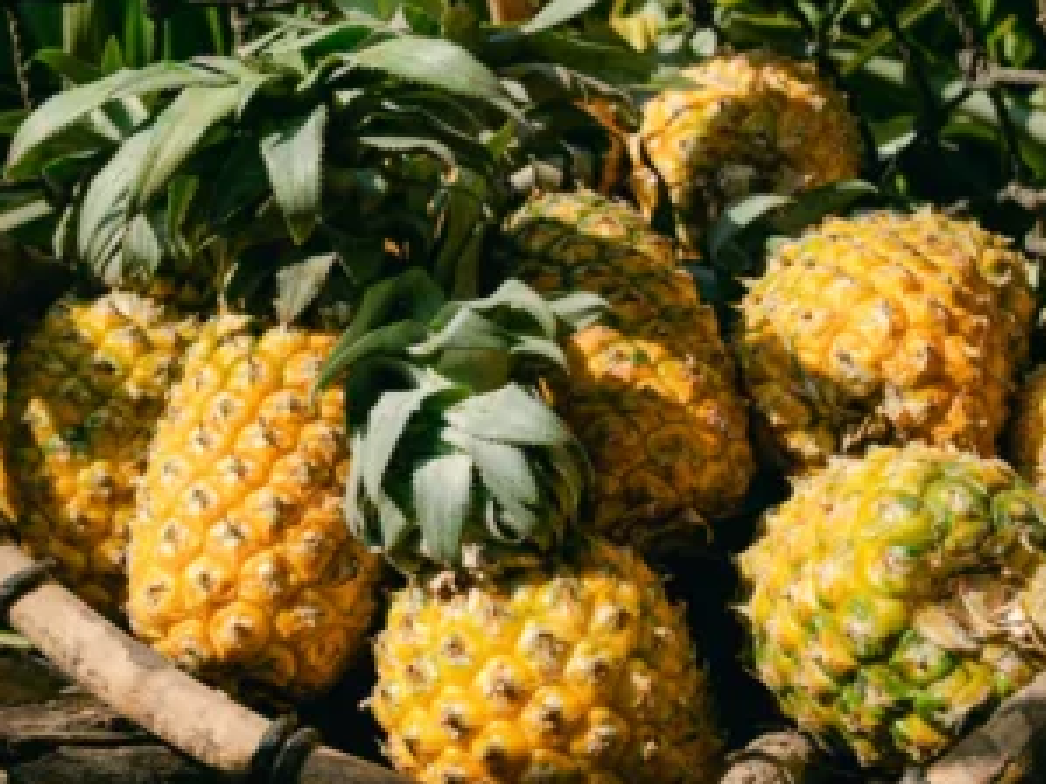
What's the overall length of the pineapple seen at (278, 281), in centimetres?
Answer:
24.7 centimeters
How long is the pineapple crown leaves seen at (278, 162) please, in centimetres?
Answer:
19.1 centimeters
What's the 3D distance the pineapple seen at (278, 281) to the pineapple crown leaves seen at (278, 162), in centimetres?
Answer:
5.8 centimeters
